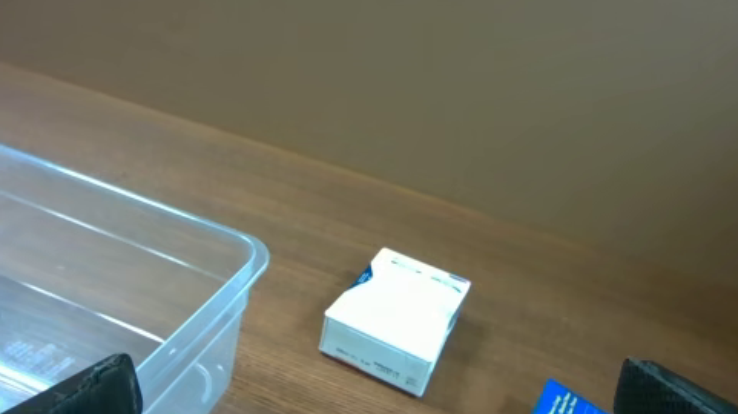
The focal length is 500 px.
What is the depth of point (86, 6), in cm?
64.2
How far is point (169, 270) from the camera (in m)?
0.302
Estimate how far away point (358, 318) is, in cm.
33.9
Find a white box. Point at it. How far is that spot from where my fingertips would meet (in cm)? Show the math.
Where the fingertips would meet: pixel (390, 381), depth: about 9.5 cm
White box: pixel (390, 318), depth: about 34.6 cm
Forward = object depth - fingertip depth = 34.6 - 9.5 = 25.1 cm
Right of the fingertips: about 0.0 cm
Down from the fingertips: about 4.8 cm
Total distance = sqrt(forward^2 + right^2 + down^2) = sqrt(25.1^2 + 0.0^2 + 4.8^2) = 25.6 cm
